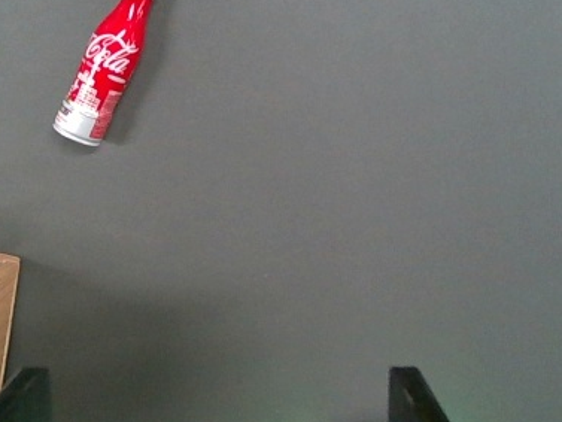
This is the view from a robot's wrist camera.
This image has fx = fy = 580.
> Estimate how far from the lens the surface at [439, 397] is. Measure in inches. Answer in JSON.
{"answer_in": 29.2}
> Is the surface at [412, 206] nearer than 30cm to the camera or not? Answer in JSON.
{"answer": false}
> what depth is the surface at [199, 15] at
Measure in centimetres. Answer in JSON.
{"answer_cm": 61.0}
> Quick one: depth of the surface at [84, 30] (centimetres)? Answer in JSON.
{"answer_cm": 60.5}
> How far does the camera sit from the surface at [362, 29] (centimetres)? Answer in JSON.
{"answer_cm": 62.7}
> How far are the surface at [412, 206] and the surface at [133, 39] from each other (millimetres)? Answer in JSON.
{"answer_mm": 363}
